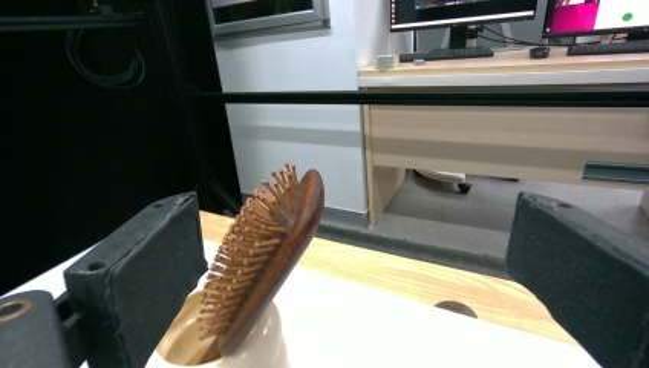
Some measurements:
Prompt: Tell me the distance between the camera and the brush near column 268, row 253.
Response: 0.182 m

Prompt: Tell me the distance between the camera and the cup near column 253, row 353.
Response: 0.226 m

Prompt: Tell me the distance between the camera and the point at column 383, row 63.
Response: 1.285 m

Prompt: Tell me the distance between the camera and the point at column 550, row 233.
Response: 0.078 m

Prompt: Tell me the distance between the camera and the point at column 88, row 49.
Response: 1.234 m

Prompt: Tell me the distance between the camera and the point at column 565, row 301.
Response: 0.075 m

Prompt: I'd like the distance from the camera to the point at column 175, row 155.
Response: 1.579 m

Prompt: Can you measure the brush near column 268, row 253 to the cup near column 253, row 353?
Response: 0.091 m

